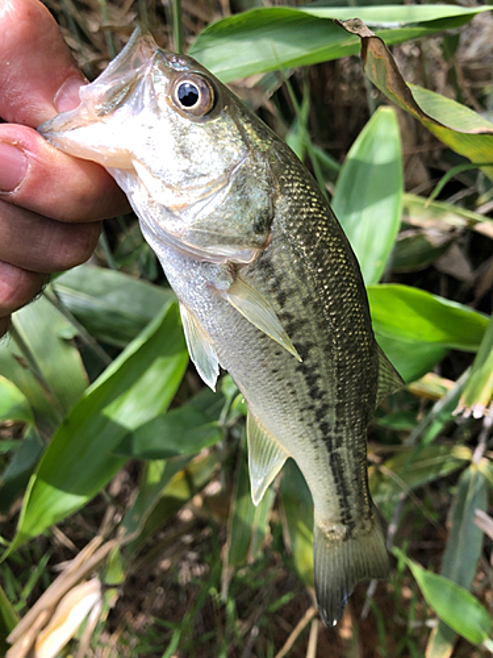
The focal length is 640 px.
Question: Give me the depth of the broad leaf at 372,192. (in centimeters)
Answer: 24.4

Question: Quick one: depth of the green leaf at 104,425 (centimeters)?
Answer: 22.9

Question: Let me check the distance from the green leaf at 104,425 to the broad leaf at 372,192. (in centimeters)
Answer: 13.2

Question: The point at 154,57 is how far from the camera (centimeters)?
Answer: 15.7

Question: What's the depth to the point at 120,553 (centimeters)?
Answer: 26.1

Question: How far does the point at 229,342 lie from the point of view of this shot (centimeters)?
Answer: 17.0

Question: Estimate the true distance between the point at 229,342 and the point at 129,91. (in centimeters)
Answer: 6.7

